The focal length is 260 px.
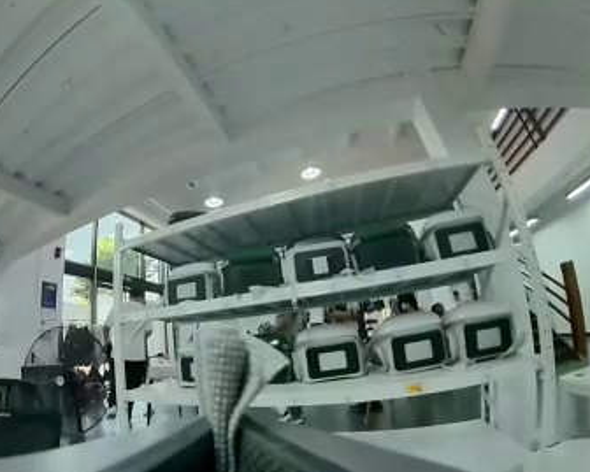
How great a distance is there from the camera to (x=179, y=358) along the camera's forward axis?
3.922 feet

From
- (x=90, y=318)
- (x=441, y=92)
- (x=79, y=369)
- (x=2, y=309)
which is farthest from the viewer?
(x=90, y=318)

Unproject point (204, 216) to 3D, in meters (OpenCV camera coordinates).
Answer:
(-0.439, -0.105, 1.259)

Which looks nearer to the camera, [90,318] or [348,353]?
[348,353]

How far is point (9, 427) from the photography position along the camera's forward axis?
0.499 meters

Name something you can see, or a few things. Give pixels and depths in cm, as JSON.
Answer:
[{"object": "cloth", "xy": [225, 365], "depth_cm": 8.8}]

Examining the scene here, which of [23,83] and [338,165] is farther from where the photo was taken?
[338,165]

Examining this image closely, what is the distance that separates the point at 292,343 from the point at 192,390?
55.0 centimetres

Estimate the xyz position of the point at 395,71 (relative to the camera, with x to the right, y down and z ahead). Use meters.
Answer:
(0.808, -1.257, 1.940)

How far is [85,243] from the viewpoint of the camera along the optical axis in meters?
4.196

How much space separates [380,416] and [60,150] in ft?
13.407

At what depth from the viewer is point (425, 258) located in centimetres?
119.9

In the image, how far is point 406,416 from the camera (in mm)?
2458

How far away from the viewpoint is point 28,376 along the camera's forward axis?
2.023 m

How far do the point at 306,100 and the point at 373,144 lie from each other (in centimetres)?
159.7

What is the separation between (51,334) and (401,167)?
474.7 cm

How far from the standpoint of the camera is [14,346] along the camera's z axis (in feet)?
6.864

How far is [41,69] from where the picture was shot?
1066 millimetres
